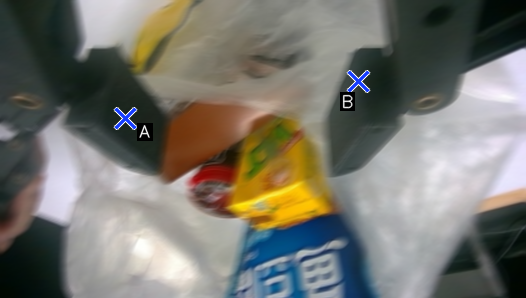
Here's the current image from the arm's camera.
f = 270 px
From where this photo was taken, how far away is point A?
Seen from the camera, point A lies at a depth of 8.4 cm.
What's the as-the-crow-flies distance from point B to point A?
A straight line from point B to point A would be 7.2 cm long.
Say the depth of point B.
From the viewpoint of this photo, point B is 7.7 cm away.
